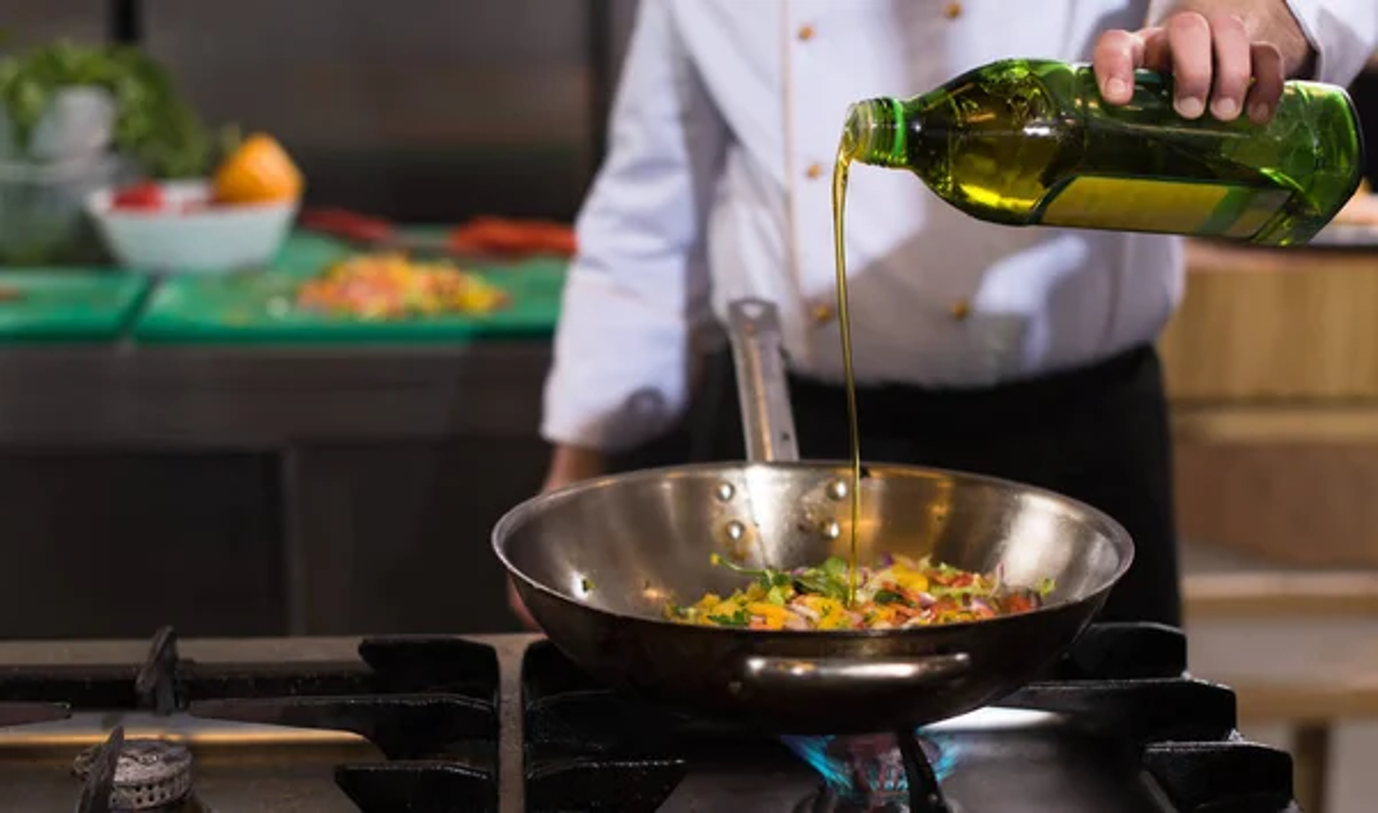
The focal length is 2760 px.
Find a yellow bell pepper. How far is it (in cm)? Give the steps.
Location: (258, 173)
Edge pixels: (212, 182), (297, 168)
Size in pixels = √((297 − 212)² + (182 − 168)²) = 86 px
True size ≈ 8.6 cm
Depth = focal length × true size ÷ size in pixels = 2760 × 8.6 ÷ 86 = 276.0 cm
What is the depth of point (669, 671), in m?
1.264
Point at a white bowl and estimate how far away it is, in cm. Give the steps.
Location: (191, 230)
Edge pixels: (97, 228), (285, 235)
Size in pixels = √((285 − 97)² + (235 − 228)²) = 188 px
True size ≈ 18.4 cm
Depth = focal length × true size ÷ size in pixels = 2760 × 18.4 ÷ 188 = 270.1 cm
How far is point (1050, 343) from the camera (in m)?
1.888
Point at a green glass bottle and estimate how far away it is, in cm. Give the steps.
Location: (1117, 152)
Edge pixels: (846, 129), (1356, 175)
Size in pixels = √((1356 − 846)² + (175 − 129)²) = 512 px
True size ≈ 27.4 cm
Depth = focal length × true size ÷ size in pixels = 2760 × 27.4 ÷ 512 = 147.7 cm
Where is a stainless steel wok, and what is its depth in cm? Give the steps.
Location: (798, 522)
Edge pixels: (499, 554), (1110, 586)
Size in pixels = √((1110 − 499)² + (586 − 554)²) = 612 px
True size ≈ 32.1 cm
Depth = focal length × true size ÷ size in pixels = 2760 × 32.1 ÷ 612 = 144.8 cm
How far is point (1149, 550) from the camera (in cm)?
191.9
